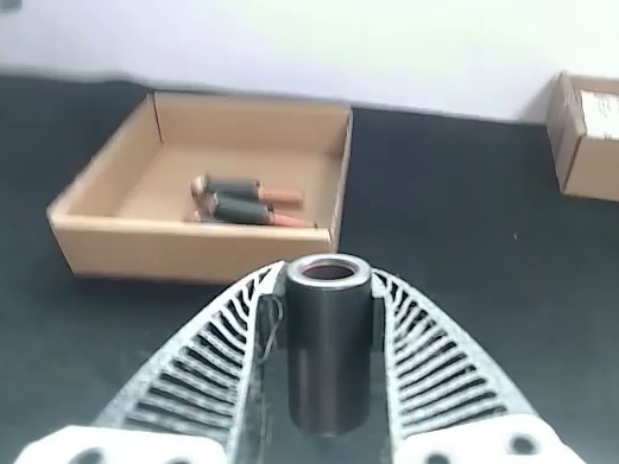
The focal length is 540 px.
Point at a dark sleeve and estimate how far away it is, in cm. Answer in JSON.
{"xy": [328, 342], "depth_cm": 11.9}
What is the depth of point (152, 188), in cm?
38.4
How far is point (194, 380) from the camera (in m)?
0.092
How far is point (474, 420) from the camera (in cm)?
8.6
